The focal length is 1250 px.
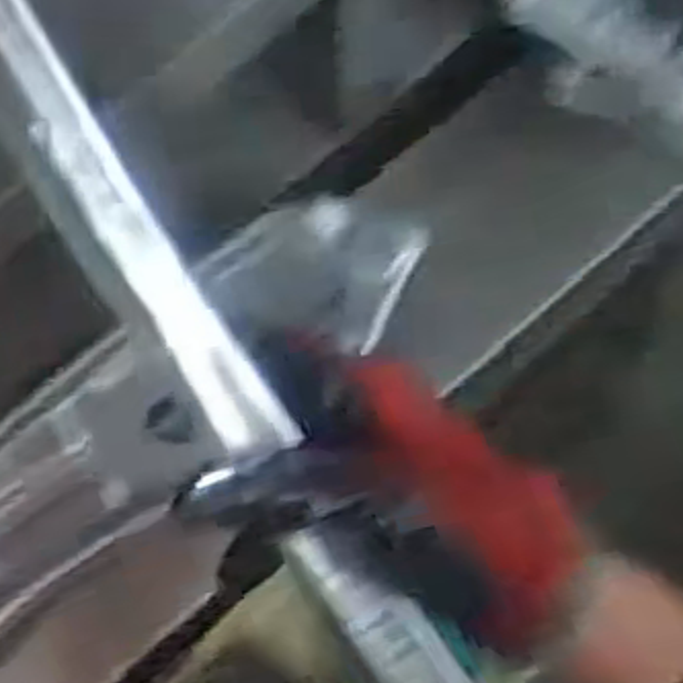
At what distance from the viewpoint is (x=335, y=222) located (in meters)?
0.617

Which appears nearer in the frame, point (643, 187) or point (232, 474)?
point (232, 474)

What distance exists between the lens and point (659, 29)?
60.4cm

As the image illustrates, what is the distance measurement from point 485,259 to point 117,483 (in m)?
0.358

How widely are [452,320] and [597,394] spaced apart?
16.2cm

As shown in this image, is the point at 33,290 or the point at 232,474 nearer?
the point at 232,474

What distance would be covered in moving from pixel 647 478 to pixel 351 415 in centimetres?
47.2

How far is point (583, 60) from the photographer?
0.686m

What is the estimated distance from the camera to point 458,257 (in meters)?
0.888

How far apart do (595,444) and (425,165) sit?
22.9cm

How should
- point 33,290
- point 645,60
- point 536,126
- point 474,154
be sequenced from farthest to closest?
point 474,154 > point 536,126 > point 645,60 > point 33,290

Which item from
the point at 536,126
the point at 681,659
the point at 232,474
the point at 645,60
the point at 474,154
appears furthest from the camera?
the point at 474,154

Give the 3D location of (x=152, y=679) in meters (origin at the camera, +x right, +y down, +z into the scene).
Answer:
(-0.094, 0.169, 0.615)

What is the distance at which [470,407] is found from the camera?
36.20 inches

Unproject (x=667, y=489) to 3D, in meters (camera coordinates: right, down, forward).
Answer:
(0.221, 0.100, 0.845)

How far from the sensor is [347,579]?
400 mm

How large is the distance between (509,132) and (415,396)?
15.89 inches

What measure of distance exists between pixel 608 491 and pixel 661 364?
17.0cm

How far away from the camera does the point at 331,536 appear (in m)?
0.397

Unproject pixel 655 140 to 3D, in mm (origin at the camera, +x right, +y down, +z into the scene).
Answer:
(162, -103, 651)

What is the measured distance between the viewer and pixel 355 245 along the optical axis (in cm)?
61.1

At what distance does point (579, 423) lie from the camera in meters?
0.833

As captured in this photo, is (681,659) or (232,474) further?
(681,659)
